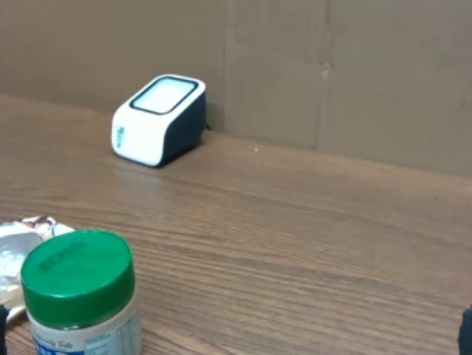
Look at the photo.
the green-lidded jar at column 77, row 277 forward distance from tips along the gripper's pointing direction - 0.139 meters
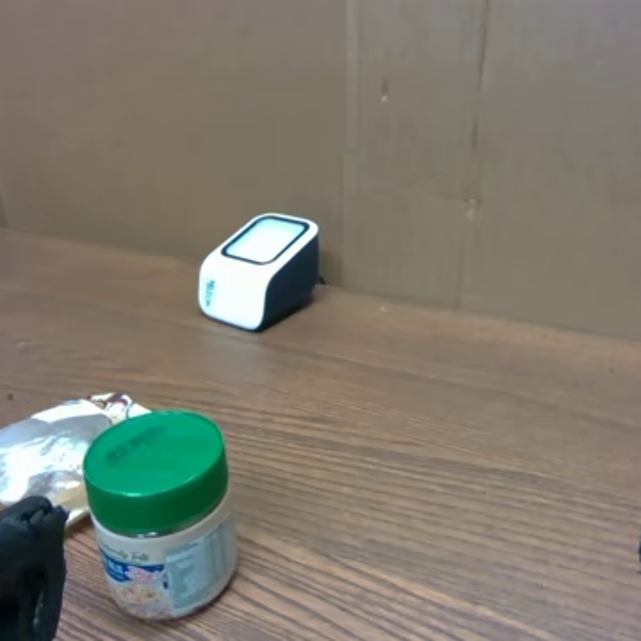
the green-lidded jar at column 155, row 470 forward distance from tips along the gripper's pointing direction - 0.139 meters
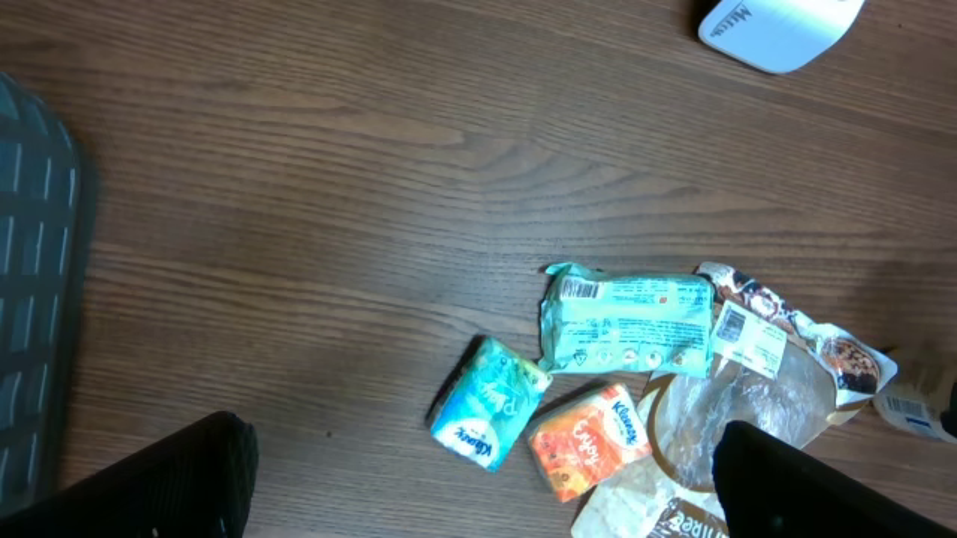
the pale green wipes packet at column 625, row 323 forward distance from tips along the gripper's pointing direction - 0.211 meters
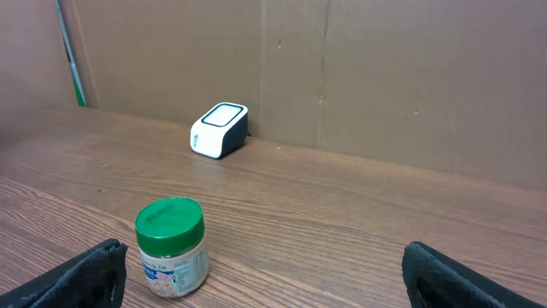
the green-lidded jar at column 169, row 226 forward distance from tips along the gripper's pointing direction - 0.139 meters
